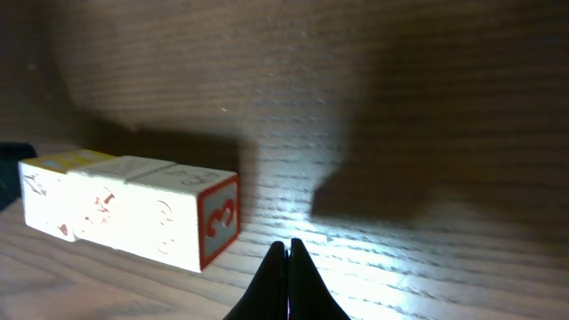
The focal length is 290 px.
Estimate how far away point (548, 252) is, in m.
0.086
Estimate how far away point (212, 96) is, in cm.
11.5
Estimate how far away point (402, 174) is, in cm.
9.6
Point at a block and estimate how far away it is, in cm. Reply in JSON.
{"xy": [46, 196], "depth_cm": 11.5}
